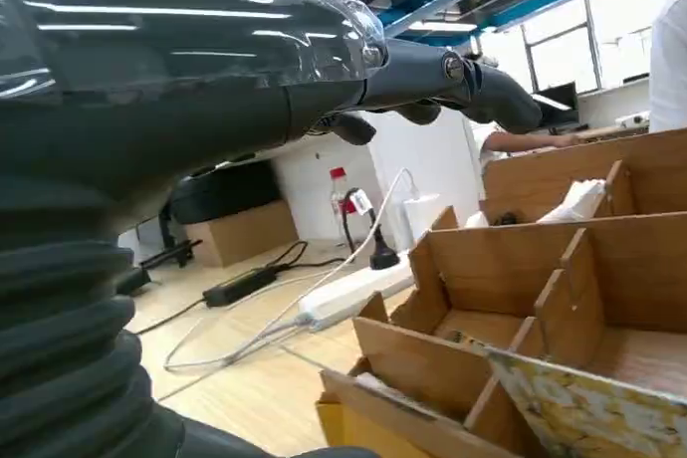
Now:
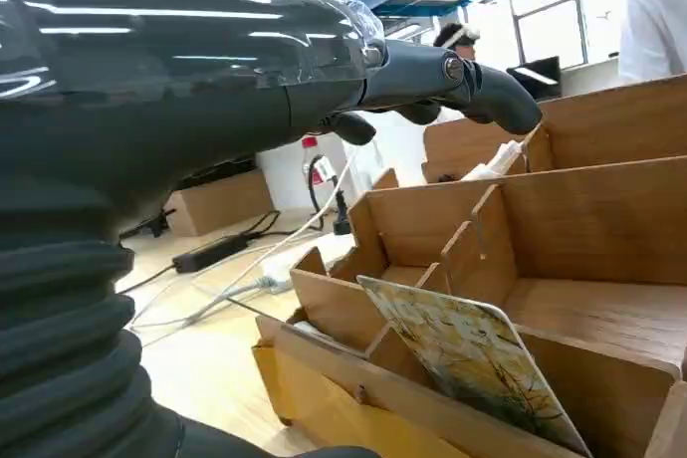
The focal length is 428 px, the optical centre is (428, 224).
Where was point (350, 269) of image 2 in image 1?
[412, 314]
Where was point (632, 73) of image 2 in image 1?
[667, 100]
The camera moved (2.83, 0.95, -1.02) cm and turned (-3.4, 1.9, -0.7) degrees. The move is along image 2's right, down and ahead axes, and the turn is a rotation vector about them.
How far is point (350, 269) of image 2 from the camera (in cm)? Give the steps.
Match in image 1: (412, 314)
Lens distortion: small
With the camera's turn undone = (412, 314) rotated by (3.4, -1.9, 0.7) degrees = (397, 288)
Disparity in x = 397 - 350 = 47 px
Pixels from centre = 397 - 428 = -31 px
Depth = (focal length * move right - pixels from centre * move ahead) / disparity = (428 * 2.83 - (-31) * (-1.02)) / 47 = (1211.24 - 31.62) / 47 = 1179.62 / 47 = 25.1 cm
